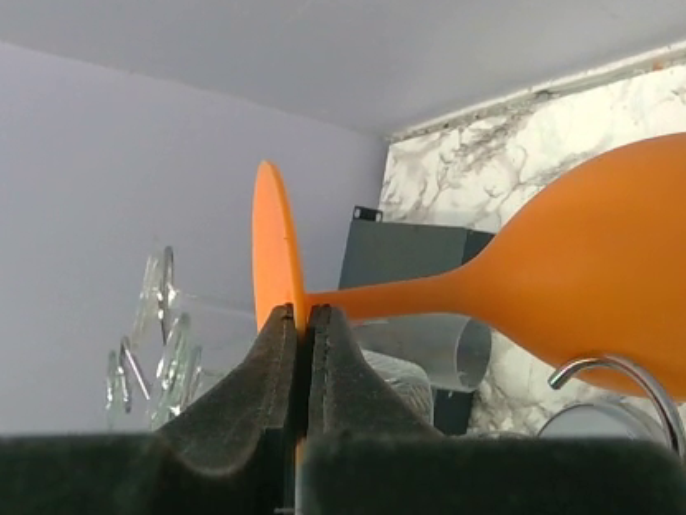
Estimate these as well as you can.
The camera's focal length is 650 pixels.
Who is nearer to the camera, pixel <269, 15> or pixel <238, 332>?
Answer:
pixel <269, 15>
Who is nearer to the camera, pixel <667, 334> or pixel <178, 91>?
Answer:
pixel <667, 334>
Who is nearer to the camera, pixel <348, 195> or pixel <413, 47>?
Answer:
pixel <413, 47>
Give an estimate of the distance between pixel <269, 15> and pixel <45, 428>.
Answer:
57.7 cm
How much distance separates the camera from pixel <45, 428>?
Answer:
81.1 cm
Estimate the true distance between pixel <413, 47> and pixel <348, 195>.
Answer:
36.8 cm
